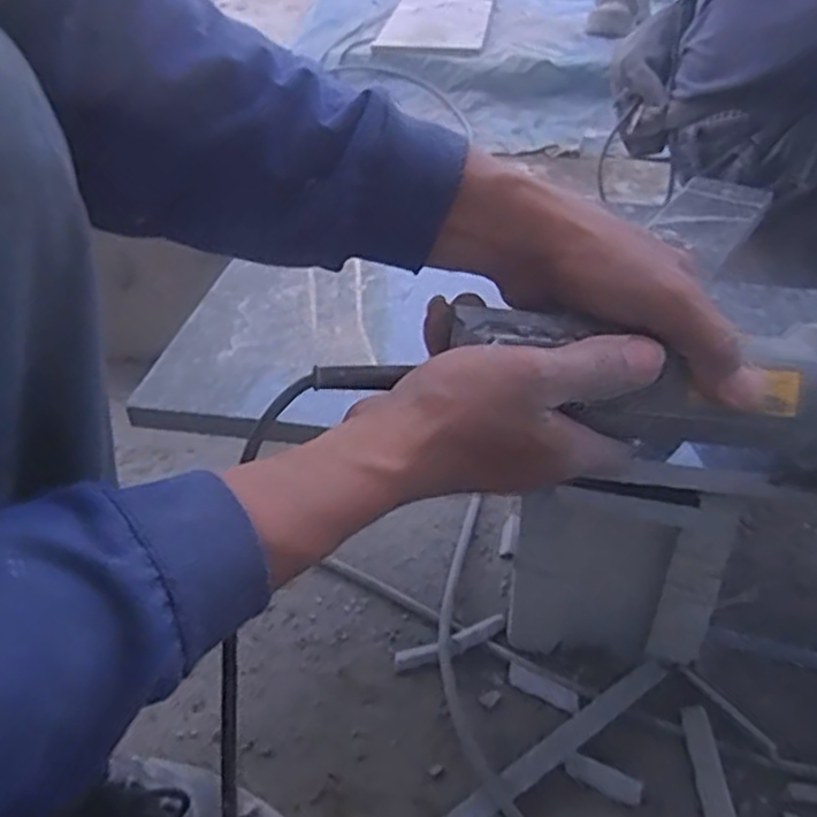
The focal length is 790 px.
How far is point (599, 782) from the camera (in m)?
0.54
